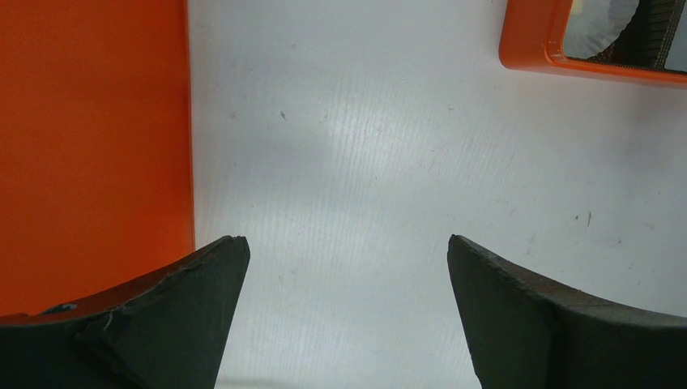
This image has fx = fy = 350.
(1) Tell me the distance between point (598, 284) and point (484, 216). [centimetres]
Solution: 17.8
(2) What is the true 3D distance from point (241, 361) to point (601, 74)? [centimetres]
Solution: 36.6
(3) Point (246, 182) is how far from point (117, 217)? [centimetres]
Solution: 9.3
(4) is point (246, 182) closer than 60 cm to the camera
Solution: Yes
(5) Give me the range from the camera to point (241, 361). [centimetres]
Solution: 30.7
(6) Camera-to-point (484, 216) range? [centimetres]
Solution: 31.6
